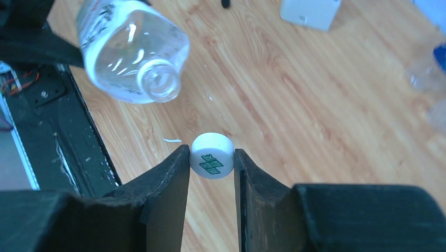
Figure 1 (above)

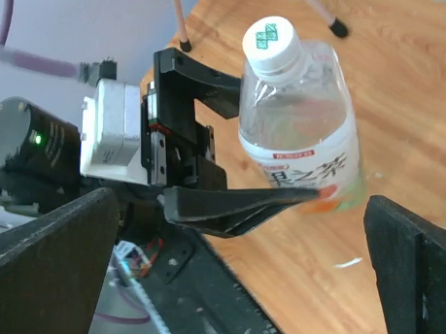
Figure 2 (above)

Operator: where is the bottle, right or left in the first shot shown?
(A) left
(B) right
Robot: (A)
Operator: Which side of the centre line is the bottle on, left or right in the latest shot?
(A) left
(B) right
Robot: (B)
